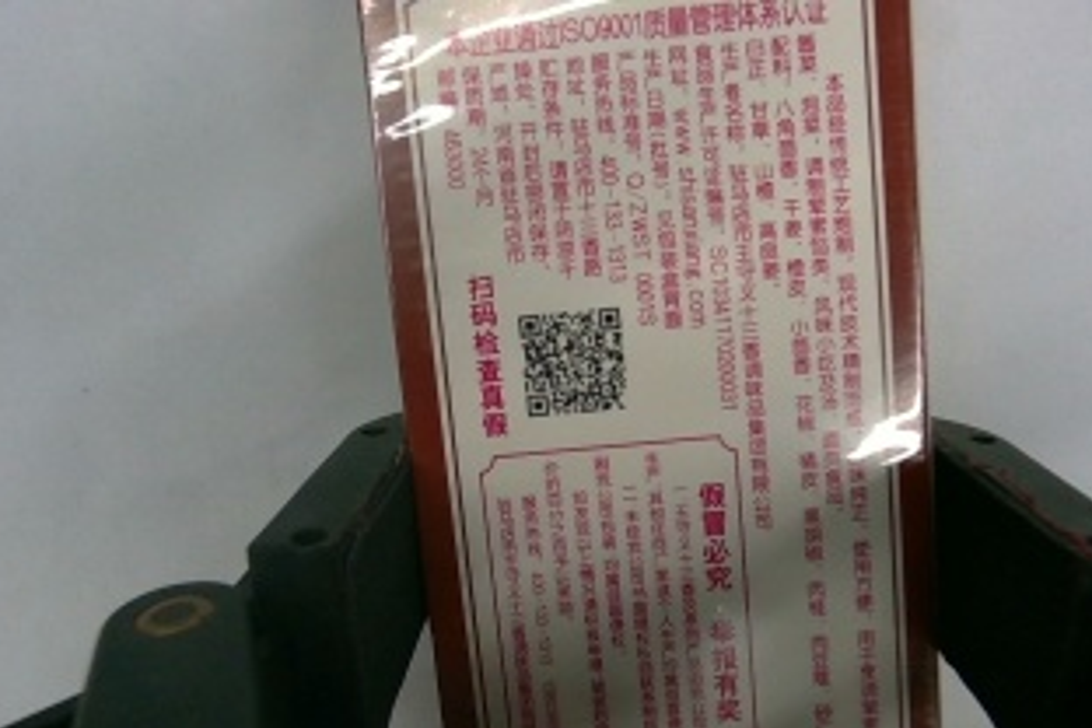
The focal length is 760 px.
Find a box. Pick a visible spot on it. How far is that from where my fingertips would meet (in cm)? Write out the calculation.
Where the fingertips would meet: pixel (660, 471), depth ~ 11.4 cm
Box: pixel (649, 148), depth ~ 7.2 cm
Forward = object depth - fingertip depth = 7.2 - 11.4 = -4.2 cm
Right of the fingertips ~ -0.4 cm
Down from the fingertips ~ -3.3 cm
Distance = sqrt(forward**2 + right**2 + down**2) = sqrt((-4.2)**2 + (-0.4)**2 + (-3.3)**2) = 5.4 cm
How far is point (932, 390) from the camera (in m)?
0.110
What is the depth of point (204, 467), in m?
0.113
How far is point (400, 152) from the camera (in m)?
0.074
